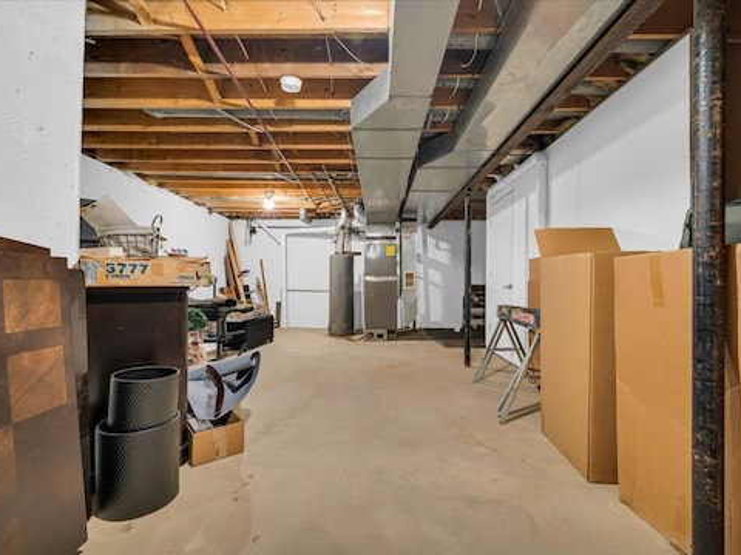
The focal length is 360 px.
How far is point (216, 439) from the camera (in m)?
1.93
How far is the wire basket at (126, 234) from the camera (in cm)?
184.6
